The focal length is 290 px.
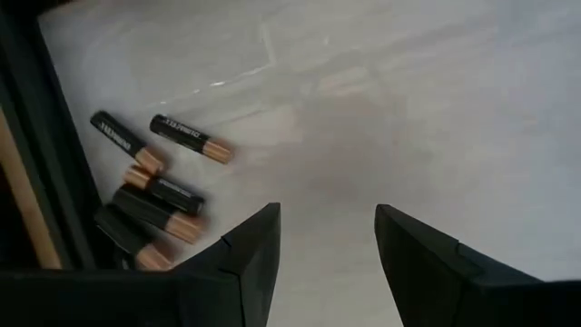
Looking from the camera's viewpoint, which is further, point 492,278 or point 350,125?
point 350,125

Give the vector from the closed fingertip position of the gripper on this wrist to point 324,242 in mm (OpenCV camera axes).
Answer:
(7, 21, 48)

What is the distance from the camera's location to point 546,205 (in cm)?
14.2

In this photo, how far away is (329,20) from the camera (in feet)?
0.459

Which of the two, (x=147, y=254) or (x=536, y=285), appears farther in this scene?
(x=147, y=254)

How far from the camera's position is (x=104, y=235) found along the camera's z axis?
0.160 meters

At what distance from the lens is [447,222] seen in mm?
149

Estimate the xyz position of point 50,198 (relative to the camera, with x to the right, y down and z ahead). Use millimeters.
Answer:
(-124, 16, 148)

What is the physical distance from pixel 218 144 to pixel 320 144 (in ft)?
0.169

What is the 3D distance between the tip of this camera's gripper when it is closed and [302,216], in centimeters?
4.8

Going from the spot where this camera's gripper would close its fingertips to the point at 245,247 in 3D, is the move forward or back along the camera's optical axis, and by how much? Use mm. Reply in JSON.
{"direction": "back", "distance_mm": 38}

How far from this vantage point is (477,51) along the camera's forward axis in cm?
13.5

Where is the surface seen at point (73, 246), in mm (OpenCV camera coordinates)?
(-114, 42, 152)

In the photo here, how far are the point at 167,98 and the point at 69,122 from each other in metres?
0.056

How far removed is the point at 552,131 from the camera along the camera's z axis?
0.449ft

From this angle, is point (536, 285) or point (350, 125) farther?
point (350, 125)

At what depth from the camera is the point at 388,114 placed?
14.4cm

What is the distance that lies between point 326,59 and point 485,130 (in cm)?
8.4

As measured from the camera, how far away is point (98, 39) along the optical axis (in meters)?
0.153

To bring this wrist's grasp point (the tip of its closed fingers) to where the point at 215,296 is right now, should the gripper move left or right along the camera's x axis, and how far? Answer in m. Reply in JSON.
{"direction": "left", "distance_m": 0.023}

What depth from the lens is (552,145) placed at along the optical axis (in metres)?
0.138

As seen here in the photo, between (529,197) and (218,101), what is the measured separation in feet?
0.533

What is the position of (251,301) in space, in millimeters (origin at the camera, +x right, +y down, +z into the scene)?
(-10, 33, 72)

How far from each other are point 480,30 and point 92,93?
19.7 cm

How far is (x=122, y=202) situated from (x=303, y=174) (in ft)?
0.314
